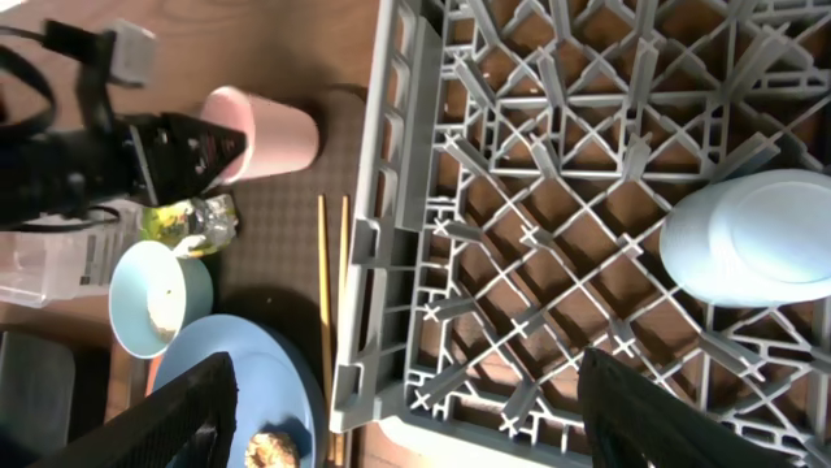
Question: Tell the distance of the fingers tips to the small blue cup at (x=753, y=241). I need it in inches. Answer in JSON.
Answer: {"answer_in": 6.9}

